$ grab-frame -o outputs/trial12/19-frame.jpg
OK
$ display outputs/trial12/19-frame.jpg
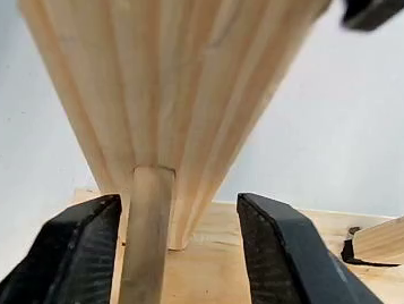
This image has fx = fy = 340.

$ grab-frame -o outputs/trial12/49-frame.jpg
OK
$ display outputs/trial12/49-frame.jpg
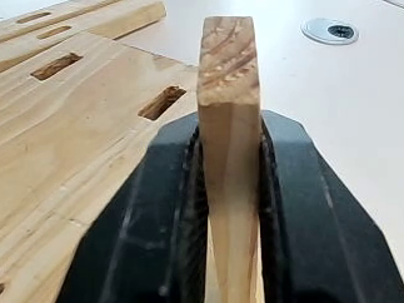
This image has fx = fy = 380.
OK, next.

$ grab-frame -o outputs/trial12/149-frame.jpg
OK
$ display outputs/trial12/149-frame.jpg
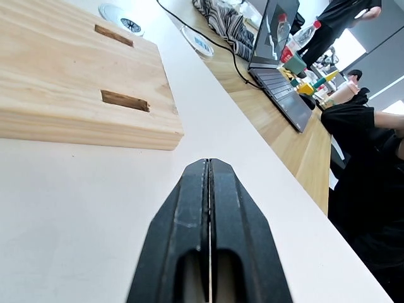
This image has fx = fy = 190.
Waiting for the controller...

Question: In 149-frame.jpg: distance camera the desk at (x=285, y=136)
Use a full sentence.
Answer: The desk at (x=285, y=136) lies at roughly 47.6 cm from the camera.

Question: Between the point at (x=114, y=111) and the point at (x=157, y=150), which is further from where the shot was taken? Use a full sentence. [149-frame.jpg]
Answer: Between the point at (x=157, y=150) and the point at (x=114, y=111), the more distant from the lens is the point at (x=157, y=150).

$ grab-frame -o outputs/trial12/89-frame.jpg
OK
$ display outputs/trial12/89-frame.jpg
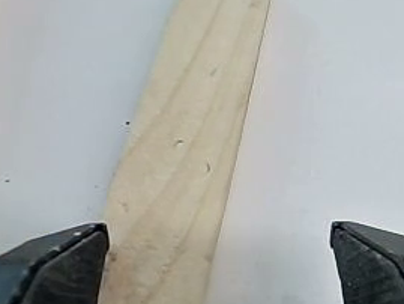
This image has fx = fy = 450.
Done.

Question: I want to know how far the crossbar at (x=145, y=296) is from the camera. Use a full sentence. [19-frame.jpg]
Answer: Relative to the camera, the crossbar at (x=145, y=296) sits at a depth of 8.7 cm.

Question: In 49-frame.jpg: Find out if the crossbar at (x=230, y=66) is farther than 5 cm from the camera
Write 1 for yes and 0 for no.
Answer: 1

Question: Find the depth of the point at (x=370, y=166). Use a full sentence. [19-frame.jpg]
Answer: Along the camera's viewing axis, the point at (x=370, y=166) is 25.7 cm out.

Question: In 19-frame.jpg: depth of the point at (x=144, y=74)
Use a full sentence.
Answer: Seen from the camera, the point at (x=144, y=74) lies at a depth of 6.8 cm.

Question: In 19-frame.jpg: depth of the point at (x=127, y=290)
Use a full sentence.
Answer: The point at (x=127, y=290) is at a depth of 8.8 cm.

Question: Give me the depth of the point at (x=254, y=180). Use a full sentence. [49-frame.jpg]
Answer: The distance between the camera and the point at (x=254, y=180) comes out to 8.5 cm.

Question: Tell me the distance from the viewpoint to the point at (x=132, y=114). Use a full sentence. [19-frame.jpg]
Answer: The point at (x=132, y=114) is at a depth of 8.0 cm.

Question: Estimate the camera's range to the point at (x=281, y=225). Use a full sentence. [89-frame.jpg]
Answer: The distance between the camera and the point at (x=281, y=225) comes out to 11.7 cm.

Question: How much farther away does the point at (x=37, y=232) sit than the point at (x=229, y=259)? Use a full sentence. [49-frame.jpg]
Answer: Depth-wise, the point at (x=37, y=232) exceeds the point at (x=229, y=259) by 7.5 cm.

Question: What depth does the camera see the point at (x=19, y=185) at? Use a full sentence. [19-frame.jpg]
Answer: Measured from the camera, the point at (x=19, y=185) is 21.8 cm away.

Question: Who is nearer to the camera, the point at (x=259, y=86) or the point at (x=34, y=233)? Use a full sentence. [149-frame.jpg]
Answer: Between the point at (x=259, y=86) and the point at (x=34, y=233), the lens is nearest to the point at (x=34, y=233).

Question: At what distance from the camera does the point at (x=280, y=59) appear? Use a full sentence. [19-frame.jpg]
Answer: The point at (x=280, y=59) sits 7.1 cm from the camera.

